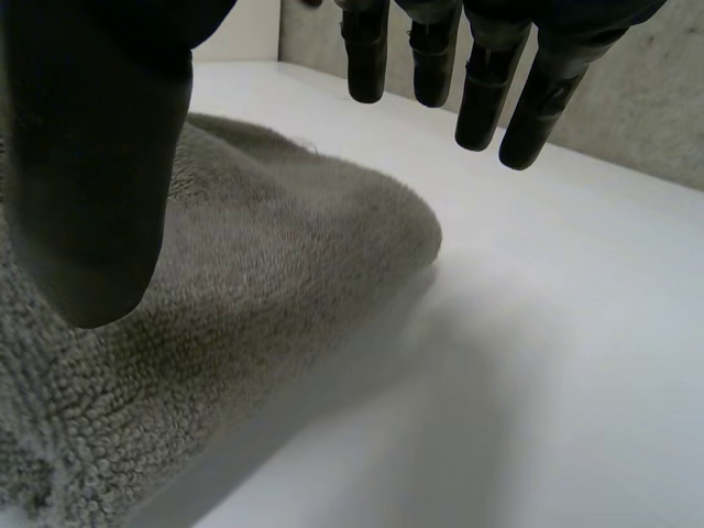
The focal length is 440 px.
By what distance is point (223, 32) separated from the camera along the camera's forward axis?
31.98 inches

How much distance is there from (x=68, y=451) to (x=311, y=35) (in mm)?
914

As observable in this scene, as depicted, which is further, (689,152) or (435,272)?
(689,152)

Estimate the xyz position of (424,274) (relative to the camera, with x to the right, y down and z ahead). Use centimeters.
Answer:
(4.6, 0.9, 26.5)

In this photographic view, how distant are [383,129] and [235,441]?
19.39 inches

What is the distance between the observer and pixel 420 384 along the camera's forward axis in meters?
0.188

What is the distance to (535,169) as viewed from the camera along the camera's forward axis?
1.697ft

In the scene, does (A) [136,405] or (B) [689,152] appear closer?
(A) [136,405]

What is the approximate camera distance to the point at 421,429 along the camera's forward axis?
0.169 meters

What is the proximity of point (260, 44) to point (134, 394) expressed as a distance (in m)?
0.909

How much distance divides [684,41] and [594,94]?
4.11 inches

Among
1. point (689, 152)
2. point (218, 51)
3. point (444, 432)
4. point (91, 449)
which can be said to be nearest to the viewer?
point (91, 449)

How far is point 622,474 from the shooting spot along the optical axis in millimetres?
164

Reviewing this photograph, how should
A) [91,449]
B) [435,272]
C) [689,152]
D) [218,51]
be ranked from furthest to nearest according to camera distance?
[218,51]
[689,152]
[435,272]
[91,449]

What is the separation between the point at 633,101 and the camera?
1.847ft

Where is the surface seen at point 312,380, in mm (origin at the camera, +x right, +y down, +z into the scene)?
(-15, 50, 182)

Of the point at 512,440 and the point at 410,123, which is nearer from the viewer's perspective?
the point at 512,440

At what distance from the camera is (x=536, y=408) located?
184 millimetres

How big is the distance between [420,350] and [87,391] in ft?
0.455

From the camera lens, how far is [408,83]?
0.761 meters

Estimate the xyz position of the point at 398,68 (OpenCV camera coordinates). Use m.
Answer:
(0.090, -0.341, 0.769)

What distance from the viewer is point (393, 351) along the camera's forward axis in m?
0.203
